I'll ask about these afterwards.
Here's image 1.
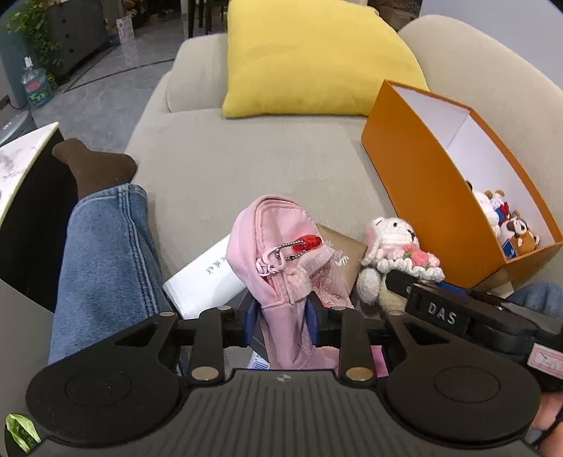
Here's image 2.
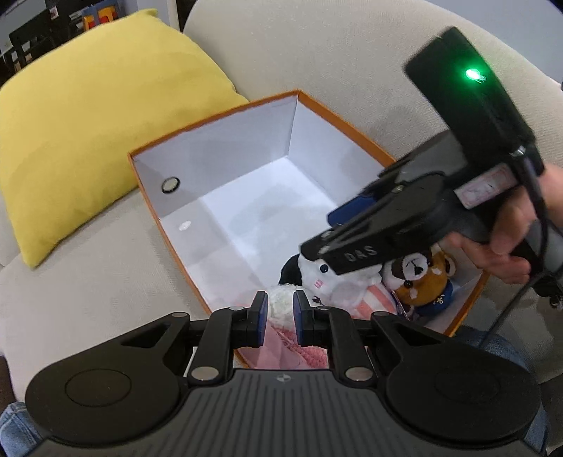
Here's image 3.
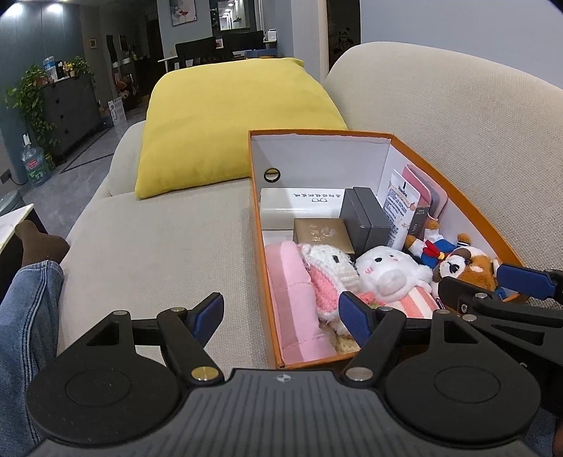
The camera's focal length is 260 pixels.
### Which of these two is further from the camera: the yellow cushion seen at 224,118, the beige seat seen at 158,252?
the yellow cushion

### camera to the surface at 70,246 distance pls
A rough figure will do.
Roughly 39 cm from the viewpoint.

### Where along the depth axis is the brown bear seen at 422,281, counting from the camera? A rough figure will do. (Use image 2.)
I'd estimate 22 cm.

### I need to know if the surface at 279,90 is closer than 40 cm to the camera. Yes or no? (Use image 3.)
no

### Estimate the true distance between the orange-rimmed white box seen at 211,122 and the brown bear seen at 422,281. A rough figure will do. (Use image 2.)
26 cm or so.

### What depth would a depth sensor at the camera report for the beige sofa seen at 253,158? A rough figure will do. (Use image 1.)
37 cm, roughly.

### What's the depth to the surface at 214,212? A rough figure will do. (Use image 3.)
Estimated at 43 cm.

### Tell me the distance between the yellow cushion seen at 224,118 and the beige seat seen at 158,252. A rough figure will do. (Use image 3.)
About 29 cm apart.

